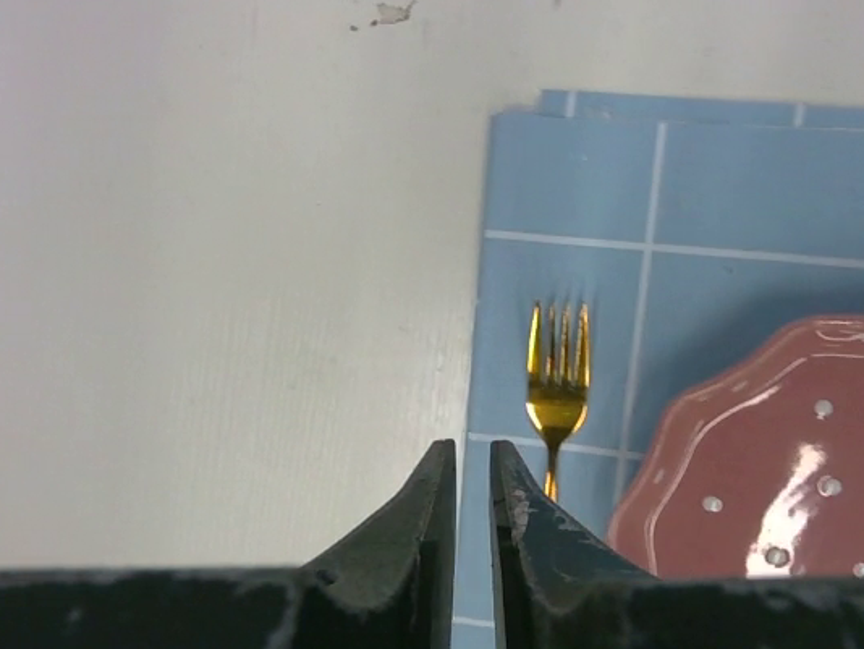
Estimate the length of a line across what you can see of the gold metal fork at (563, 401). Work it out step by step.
Real size ≈ 2.4 cm
Edge pixels: (526, 400), (586, 402)
Size in pixels = sqrt((586 - 526)^2 + (402 - 400)^2) = 60 px
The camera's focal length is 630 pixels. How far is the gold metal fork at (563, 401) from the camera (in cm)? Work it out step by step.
Distance from the camera = focal length * real size / size in pixels = 630 * 2.4 / 60 = 25.2 cm
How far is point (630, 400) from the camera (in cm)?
24.9
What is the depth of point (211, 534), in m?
0.297
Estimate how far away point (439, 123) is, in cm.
25.4
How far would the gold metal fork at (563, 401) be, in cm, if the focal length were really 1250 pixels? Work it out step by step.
Distance from the camera = focal length * real size / size in pixels = 1250 * 2.4 / 60 = 50.0 cm
